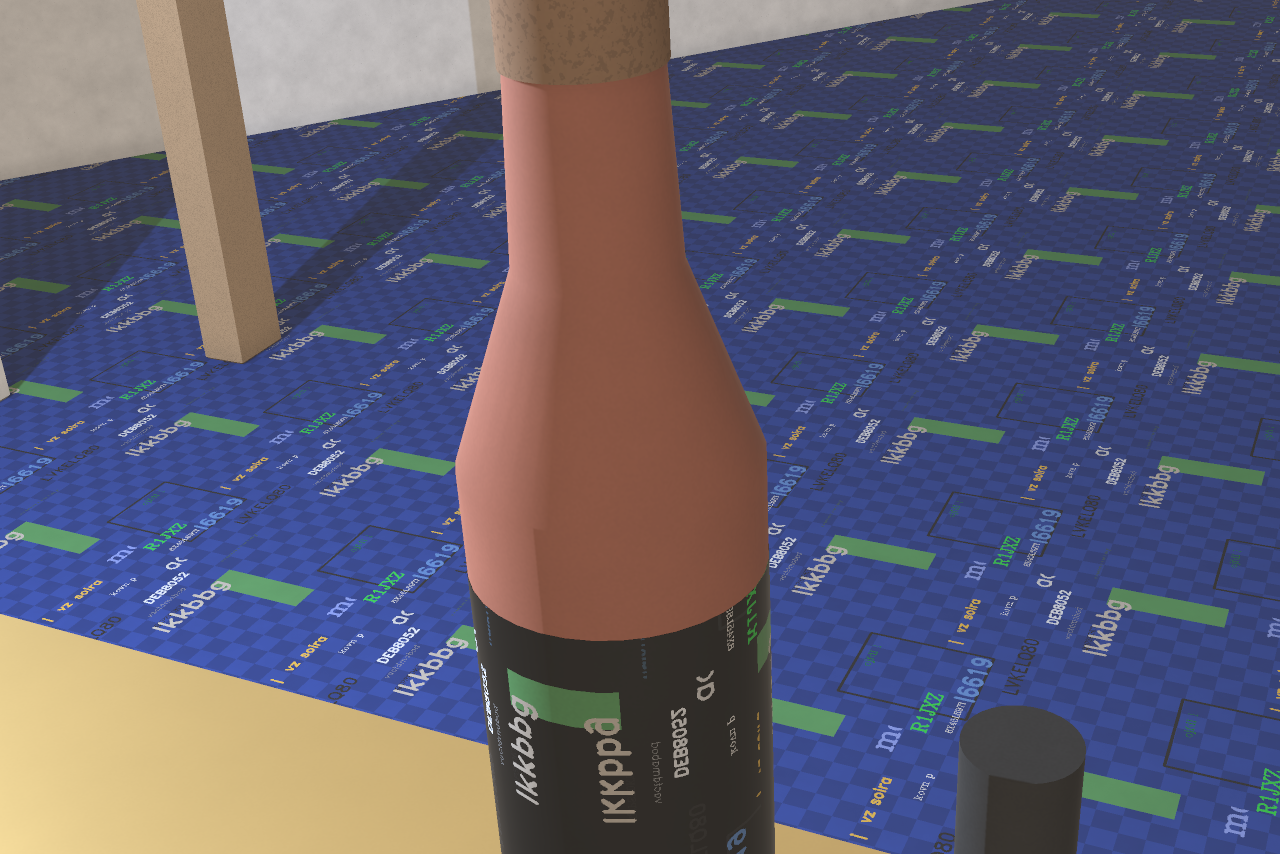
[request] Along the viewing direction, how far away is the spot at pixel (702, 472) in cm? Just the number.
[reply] 28.8
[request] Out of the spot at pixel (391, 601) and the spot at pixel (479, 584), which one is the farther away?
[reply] spot at pixel (391, 601)
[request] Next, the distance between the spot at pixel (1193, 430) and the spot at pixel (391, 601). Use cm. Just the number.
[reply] 102.4
